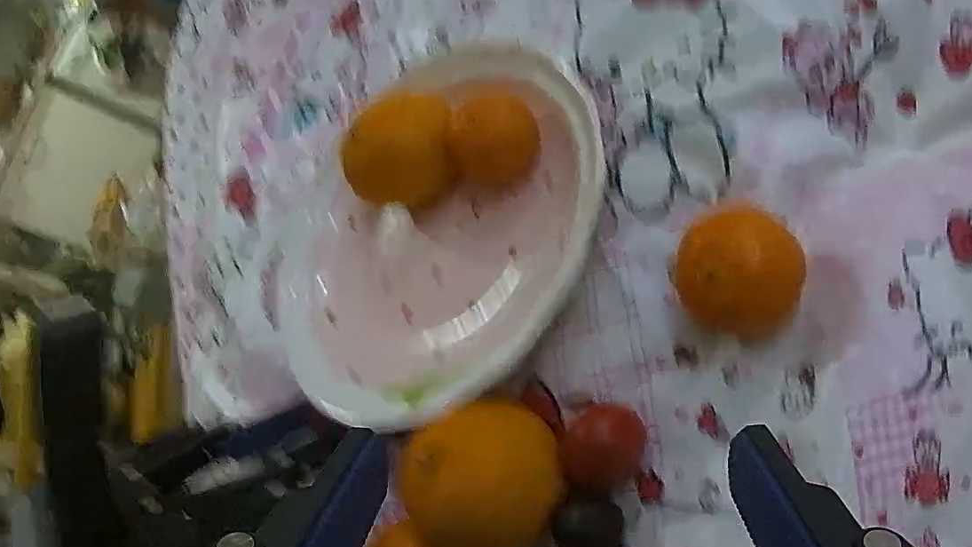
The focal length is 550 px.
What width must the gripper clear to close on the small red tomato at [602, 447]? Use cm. roughly 2.9 centimetres
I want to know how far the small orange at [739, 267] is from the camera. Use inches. roughly 6.1 inches
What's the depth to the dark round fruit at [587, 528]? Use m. roughly 0.174 metres
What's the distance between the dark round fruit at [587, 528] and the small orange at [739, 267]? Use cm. roughly 10.0 centimetres
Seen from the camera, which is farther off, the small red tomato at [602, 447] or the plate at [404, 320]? the plate
